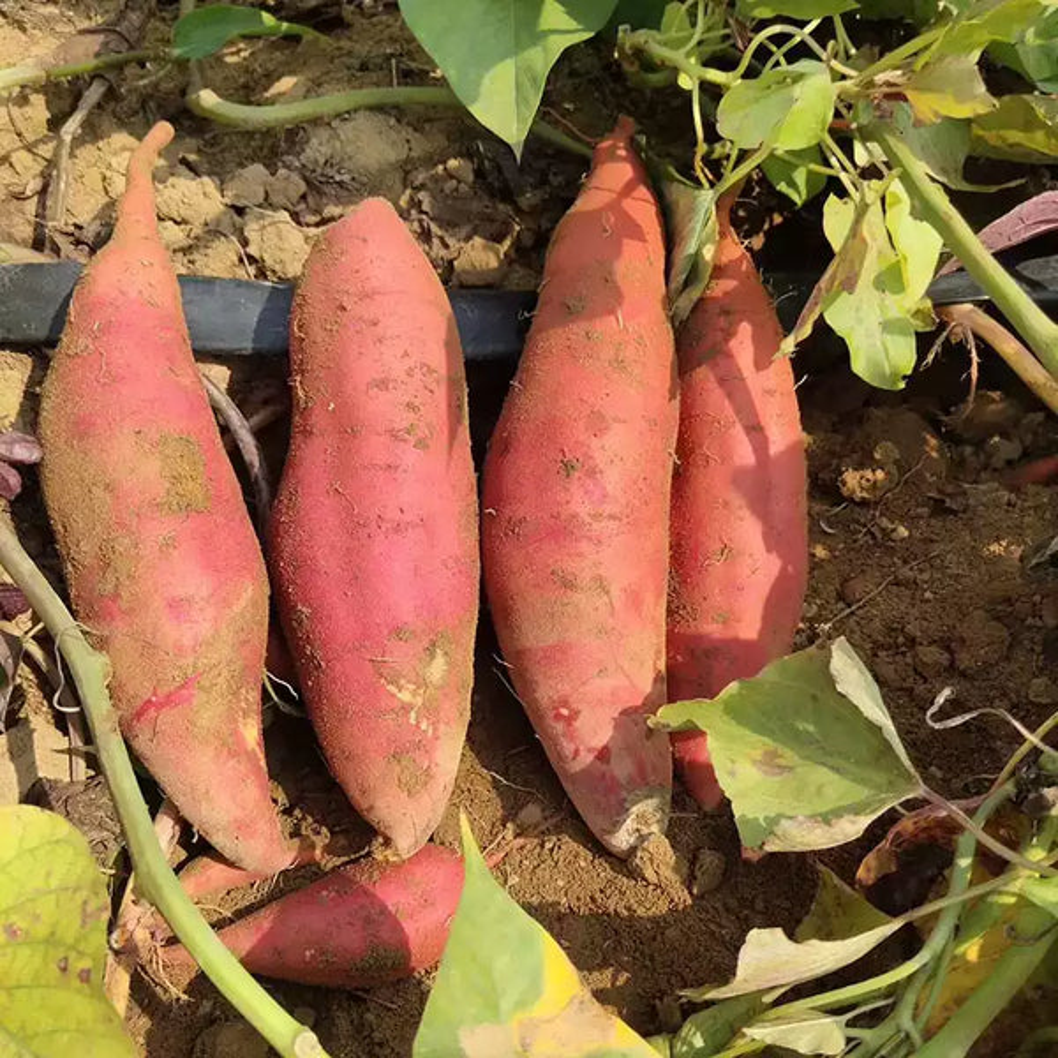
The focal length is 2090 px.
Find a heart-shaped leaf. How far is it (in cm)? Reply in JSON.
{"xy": [512, 986], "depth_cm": 51.3}
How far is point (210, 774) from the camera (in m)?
0.617
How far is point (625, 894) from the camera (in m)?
0.626
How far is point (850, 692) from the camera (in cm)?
56.4
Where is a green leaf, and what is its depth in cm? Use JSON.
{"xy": [803, 752], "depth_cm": 57.5}
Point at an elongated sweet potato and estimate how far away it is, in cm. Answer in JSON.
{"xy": [163, 531], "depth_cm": 61.8}
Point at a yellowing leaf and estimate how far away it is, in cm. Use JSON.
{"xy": [792, 960], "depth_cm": 54.1}
